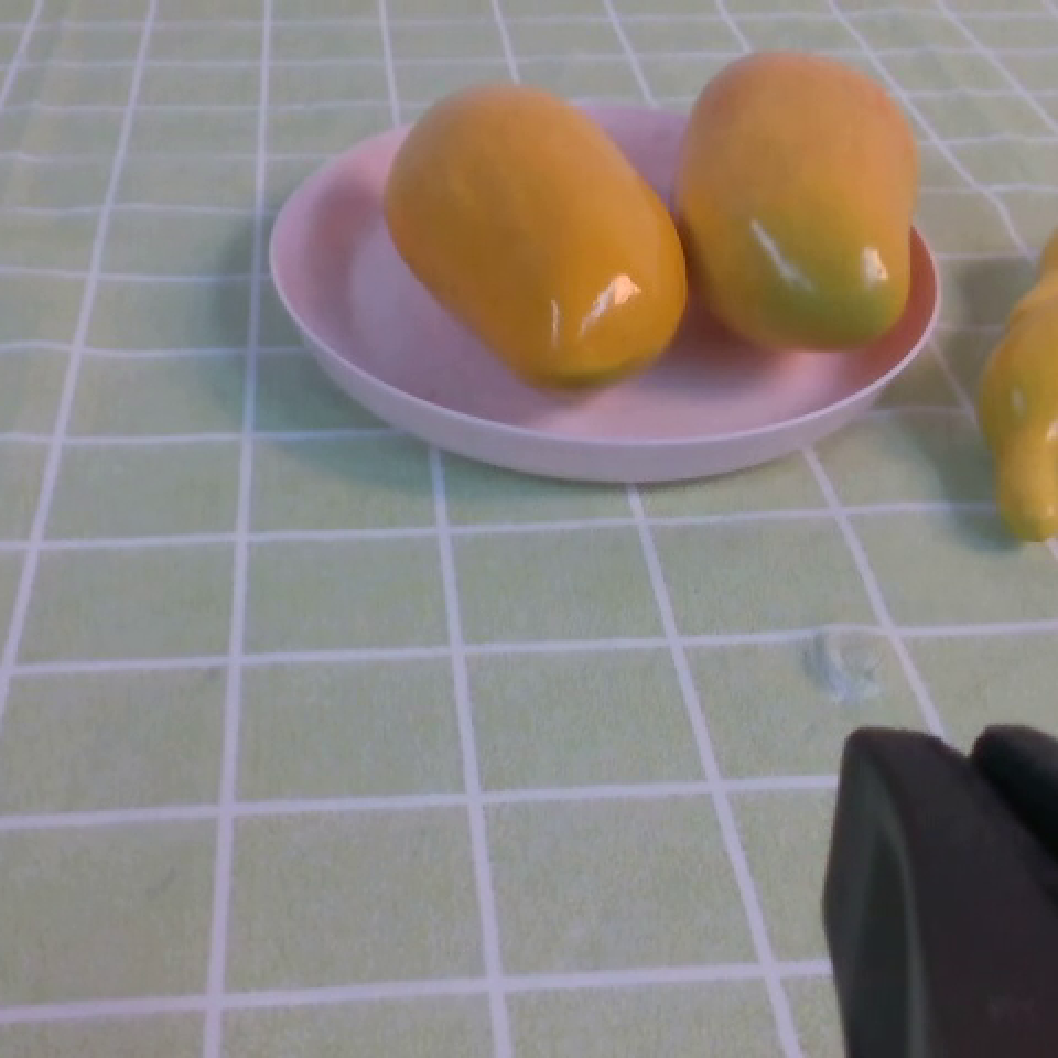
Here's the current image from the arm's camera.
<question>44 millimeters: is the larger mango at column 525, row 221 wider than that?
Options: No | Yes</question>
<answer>Yes</answer>
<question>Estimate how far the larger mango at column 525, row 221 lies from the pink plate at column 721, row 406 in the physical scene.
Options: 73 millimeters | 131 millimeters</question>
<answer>73 millimeters</answer>
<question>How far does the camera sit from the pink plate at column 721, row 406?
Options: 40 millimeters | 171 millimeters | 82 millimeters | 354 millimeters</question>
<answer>354 millimeters</answer>
